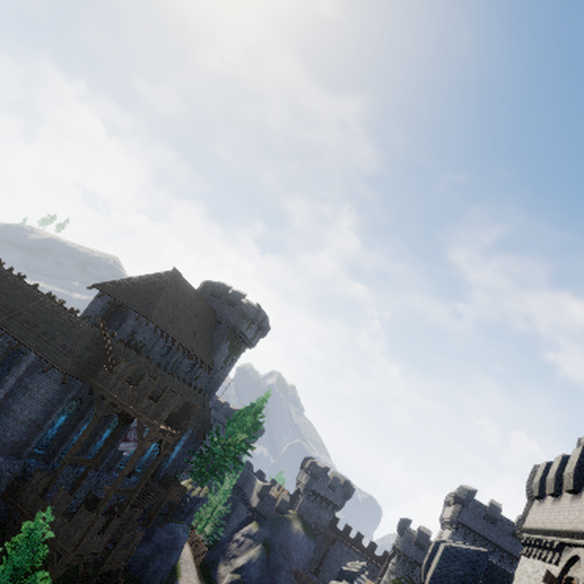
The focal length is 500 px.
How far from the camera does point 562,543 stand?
1985 cm

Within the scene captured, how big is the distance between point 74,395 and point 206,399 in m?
22.4

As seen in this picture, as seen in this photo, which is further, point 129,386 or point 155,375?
point 155,375

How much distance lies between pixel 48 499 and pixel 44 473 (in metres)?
2.48

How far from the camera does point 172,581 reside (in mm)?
54226

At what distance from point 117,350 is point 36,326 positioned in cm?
601

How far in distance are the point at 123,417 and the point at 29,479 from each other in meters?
6.61

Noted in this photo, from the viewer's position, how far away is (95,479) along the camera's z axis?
136 ft

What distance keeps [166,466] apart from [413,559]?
2983 centimetres

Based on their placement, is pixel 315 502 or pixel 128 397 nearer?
pixel 128 397

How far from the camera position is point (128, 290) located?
150ft

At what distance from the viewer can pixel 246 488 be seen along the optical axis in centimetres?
7824

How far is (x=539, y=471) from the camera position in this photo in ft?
87.0

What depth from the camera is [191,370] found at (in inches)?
2142

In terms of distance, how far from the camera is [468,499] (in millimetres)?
54648

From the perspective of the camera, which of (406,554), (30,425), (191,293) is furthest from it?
(406,554)

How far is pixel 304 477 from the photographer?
72.1 meters

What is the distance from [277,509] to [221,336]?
26.0 metres

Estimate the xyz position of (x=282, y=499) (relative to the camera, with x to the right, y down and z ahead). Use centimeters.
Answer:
(-100, 2713, 6800)

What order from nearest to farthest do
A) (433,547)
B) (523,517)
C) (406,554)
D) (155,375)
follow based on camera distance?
(433,547)
(523,517)
(155,375)
(406,554)

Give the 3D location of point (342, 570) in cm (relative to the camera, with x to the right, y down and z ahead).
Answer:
(389, 2066, 3860)

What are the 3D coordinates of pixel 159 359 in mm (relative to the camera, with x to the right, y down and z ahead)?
(-12160, 6188, 48174)
